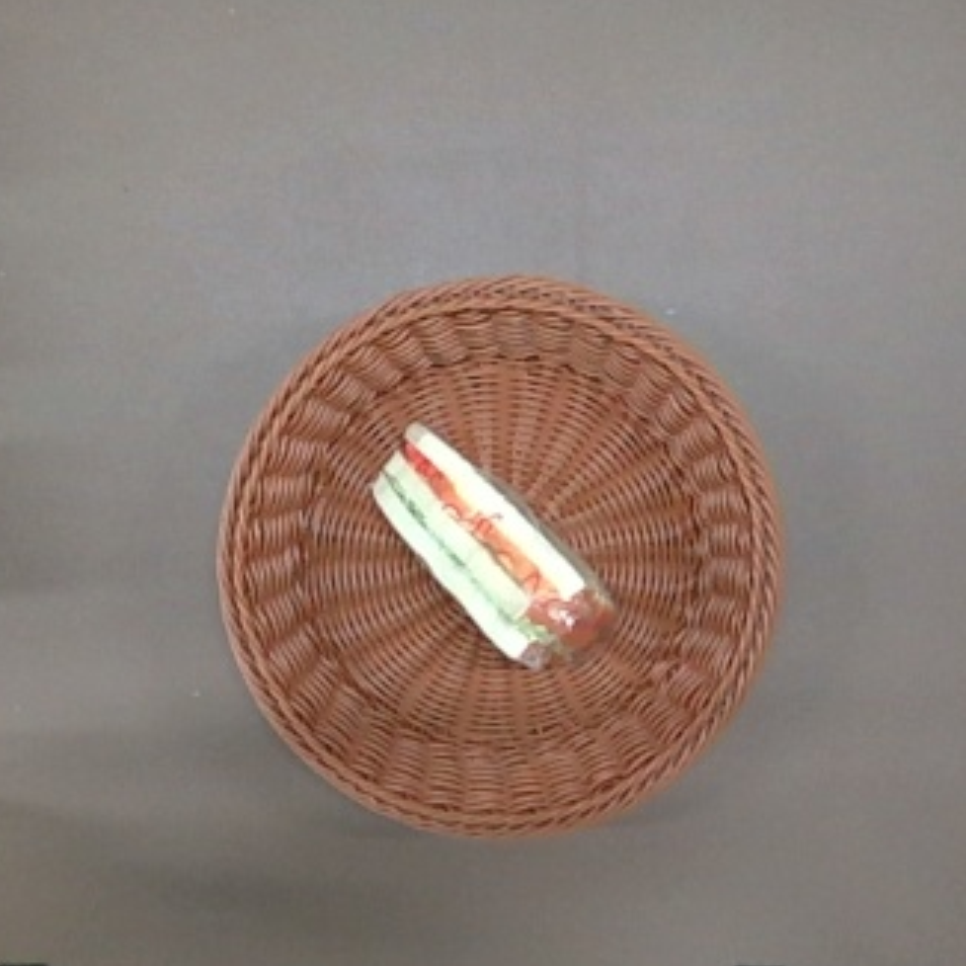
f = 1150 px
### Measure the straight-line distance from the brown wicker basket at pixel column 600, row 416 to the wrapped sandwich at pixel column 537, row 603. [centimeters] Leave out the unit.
11.7

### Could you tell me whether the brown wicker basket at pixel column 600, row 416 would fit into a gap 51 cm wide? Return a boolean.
True

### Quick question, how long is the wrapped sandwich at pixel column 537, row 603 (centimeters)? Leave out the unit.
13.4

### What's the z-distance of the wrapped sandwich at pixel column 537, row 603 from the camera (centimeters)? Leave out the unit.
54.5

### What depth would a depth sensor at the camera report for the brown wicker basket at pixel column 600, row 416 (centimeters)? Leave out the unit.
59.9

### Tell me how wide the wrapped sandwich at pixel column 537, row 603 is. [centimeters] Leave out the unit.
5.6

